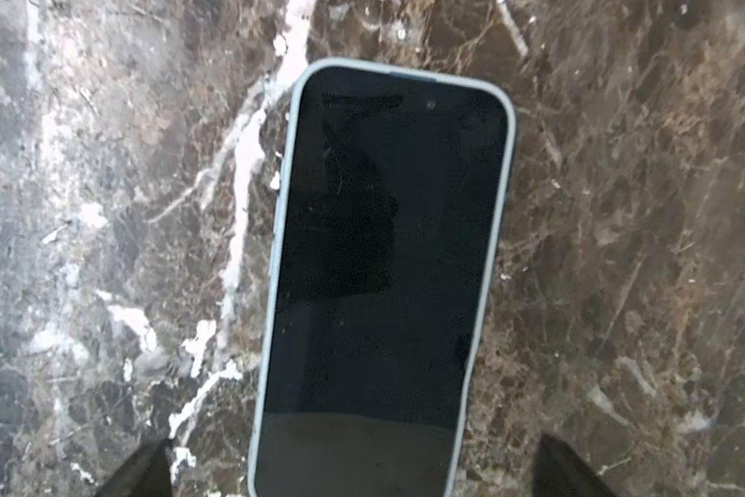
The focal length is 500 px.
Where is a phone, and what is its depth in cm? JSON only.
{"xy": [398, 140], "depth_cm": 16.6}
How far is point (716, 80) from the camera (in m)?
0.185
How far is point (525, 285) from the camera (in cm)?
18.7
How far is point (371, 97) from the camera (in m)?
0.161
